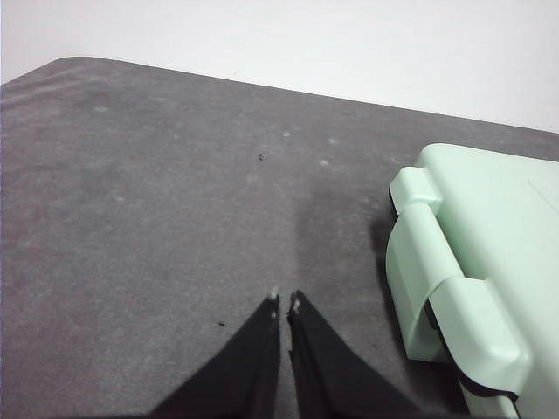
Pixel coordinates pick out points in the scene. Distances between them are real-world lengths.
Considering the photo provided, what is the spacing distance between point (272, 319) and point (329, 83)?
640 mm

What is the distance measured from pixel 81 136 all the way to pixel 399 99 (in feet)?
1.682

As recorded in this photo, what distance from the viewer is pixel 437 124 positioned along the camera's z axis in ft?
2.148

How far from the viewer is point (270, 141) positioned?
1.641 ft

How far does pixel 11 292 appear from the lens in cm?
24.9

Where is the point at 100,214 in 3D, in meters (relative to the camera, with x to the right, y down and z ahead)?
(-0.153, 0.004, 0.327)

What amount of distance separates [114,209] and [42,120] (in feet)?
0.655

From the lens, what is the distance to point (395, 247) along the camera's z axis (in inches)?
11.06

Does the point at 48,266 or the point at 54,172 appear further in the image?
the point at 54,172

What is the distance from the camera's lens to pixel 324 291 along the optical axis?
0.962 feet

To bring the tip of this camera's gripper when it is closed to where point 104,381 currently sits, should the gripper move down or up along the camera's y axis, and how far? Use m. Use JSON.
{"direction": "down", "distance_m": 0.062}

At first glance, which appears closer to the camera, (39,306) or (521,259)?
(521,259)

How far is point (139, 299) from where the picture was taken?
260 millimetres

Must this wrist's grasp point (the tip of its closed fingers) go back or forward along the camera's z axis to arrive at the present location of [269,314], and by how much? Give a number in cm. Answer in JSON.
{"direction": "back", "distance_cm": 2.0}

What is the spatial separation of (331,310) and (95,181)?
24.5 centimetres

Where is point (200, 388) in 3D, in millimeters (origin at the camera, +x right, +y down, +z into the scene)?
(-16, 33, 73)

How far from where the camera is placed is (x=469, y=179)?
0.285 meters

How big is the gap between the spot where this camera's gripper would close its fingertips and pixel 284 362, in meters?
0.131

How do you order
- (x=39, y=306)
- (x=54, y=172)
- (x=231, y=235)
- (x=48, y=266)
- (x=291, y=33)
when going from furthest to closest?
(x=291, y=33)
(x=54, y=172)
(x=231, y=235)
(x=48, y=266)
(x=39, y=306)

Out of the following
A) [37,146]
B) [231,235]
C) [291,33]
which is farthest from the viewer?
[291,33]

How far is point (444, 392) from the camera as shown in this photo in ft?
0.781

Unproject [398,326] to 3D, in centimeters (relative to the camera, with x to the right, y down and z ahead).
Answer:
(7.8, 8.1, 27.6)

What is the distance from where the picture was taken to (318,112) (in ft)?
2.036

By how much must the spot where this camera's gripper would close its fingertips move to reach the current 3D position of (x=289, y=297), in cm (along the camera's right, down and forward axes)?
(0.1, 3.3, 16.0)

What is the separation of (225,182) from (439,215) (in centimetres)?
21.2

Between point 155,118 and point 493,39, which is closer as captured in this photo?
point 155,118

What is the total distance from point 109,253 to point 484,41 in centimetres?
64.8
